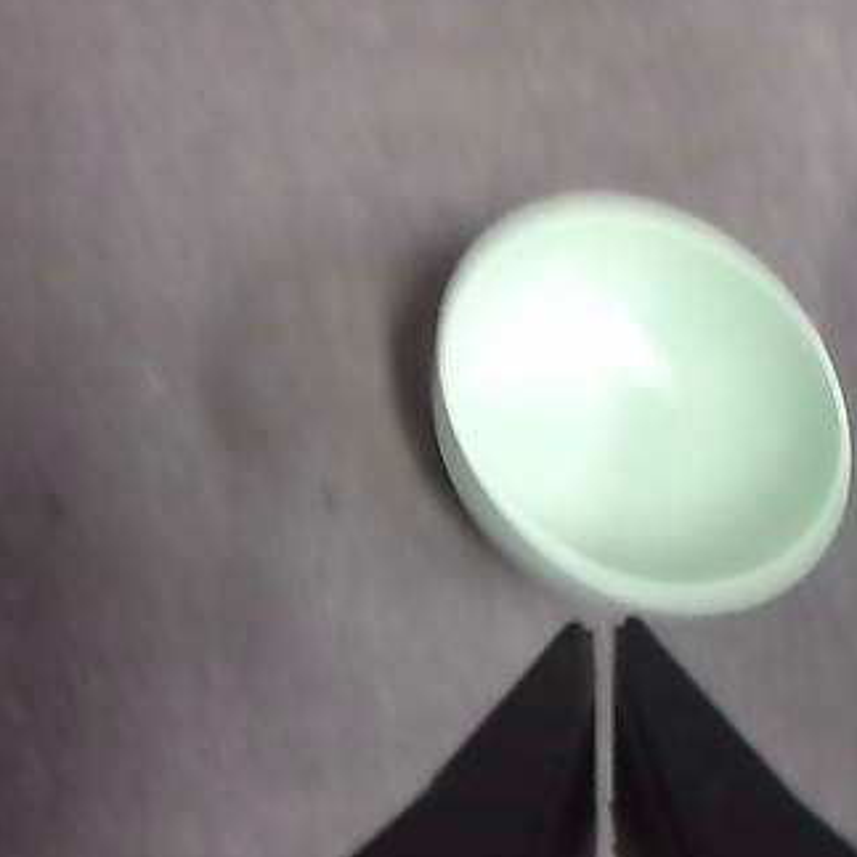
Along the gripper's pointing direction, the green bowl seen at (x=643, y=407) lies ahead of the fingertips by 28.0 centimetres.
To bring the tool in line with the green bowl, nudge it right.
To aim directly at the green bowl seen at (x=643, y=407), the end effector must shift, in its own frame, down.
